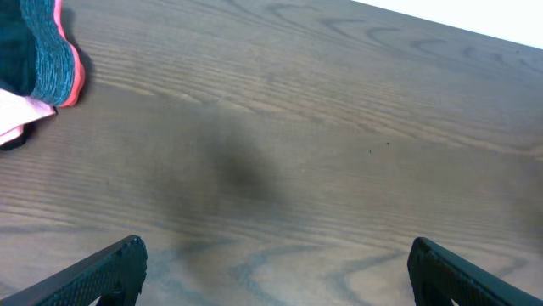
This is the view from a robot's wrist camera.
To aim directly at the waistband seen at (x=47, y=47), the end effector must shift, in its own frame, up.
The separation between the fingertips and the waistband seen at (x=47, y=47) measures 0.359 m.
